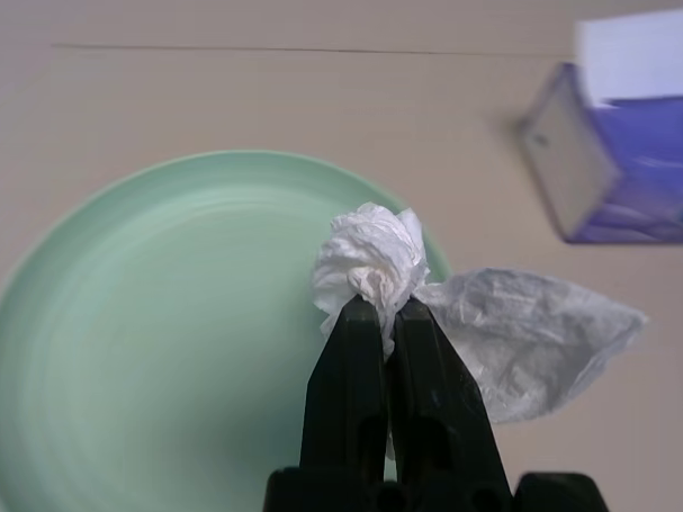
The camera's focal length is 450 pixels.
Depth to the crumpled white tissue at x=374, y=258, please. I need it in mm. About 124 mm
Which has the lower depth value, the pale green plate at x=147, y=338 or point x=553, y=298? Point x=553, y=298
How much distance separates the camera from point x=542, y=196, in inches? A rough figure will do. About 11 in
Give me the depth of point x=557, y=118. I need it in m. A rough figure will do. About 0.26 m
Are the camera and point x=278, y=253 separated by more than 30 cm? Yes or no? No
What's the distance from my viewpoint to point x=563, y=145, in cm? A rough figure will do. About 26 cm
